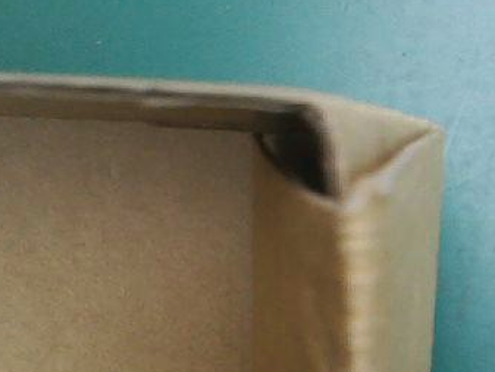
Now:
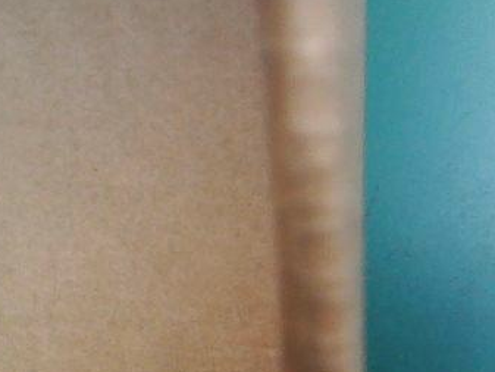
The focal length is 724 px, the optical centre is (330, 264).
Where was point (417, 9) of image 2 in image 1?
out of view
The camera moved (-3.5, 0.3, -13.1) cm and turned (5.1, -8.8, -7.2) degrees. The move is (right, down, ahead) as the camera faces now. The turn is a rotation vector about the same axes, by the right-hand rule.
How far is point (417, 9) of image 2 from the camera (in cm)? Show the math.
In image 1: out of view, so can't triangulate
Depth by eye ≈ 37.5 cm
